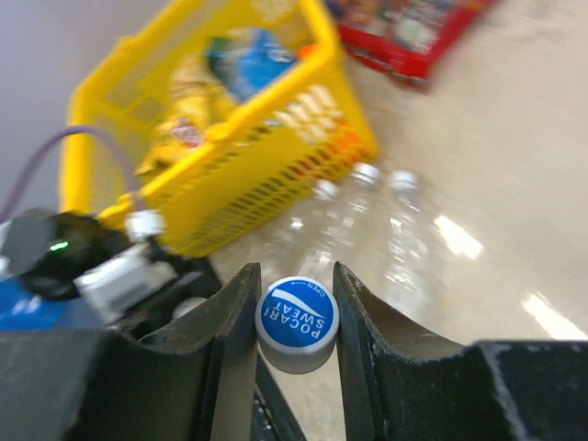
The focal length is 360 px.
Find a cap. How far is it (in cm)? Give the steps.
Location: (297, 311)
Edge pixels: (297, 277), (297, 373)
Apparent span = 373 - 277 = 96 px
Real span ≈ 3.1 cm
Distance = focal length · real span / apparent span = 360 · 3.1 / 96 = 11.6 cm
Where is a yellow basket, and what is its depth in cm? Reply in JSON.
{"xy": [254, 165], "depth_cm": 45.5}
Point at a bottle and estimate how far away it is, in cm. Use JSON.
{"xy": [347, 222], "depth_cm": 53.8}
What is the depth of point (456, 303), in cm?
42.7
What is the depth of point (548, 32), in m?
0.462
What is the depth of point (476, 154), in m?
0.466
